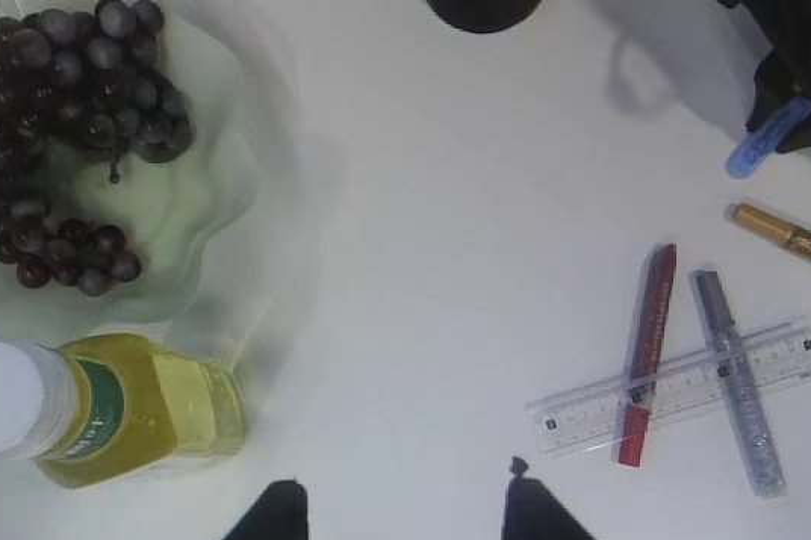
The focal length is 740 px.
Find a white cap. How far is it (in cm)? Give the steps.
Pixel: (5, 394)
Endpoints: (1, 455), (9, 341)
Span in pixels = √((9 − 1)² + (455 − 341)²) = 114 px
Actual span ≈ 3.7 cm
Depth = focal length × actual span ÷ span in pixels = 740 × 3.7 ÷ 114 = 24.0 cm
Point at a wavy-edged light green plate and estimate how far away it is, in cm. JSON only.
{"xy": [176, 204], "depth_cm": 46.7}
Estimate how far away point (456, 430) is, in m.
0.439
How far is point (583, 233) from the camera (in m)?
0.453
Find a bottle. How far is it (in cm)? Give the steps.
Pixel: (103, 407)
Endpoints: (86, 338), (92, 483)
Span in pixels = √((92 − 86)² + (483 − 338)²) = 145 px
Actual span ≈ 6.1 cm
Depth = focal length × actual span ÷ span in pixels = 740 × 6.1 ÷ 145 = 31.1 cm
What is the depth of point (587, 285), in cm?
44.8
